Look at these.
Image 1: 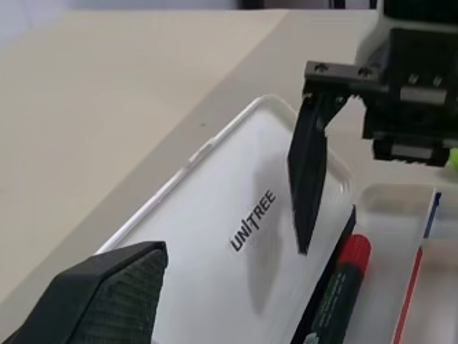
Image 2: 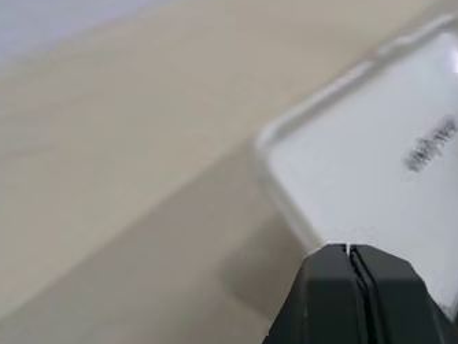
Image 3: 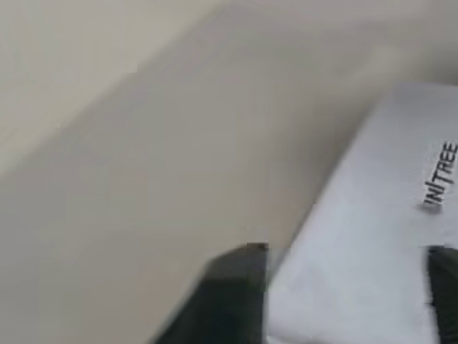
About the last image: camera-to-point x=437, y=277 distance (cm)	9
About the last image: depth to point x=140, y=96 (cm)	38
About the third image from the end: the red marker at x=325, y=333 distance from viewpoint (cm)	23
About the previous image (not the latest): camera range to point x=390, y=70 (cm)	21
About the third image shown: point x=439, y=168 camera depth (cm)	20
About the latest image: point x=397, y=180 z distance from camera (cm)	19
